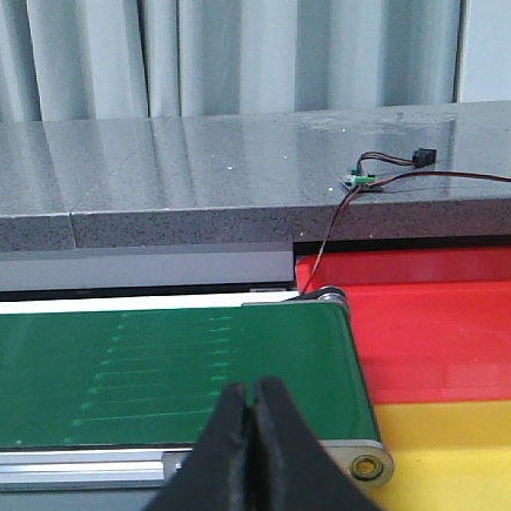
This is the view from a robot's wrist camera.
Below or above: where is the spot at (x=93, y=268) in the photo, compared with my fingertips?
above
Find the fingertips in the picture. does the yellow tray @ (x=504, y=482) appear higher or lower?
lower
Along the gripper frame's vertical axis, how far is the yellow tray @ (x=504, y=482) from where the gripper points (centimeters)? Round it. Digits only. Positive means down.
17
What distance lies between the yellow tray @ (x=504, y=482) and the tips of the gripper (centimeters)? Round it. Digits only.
29
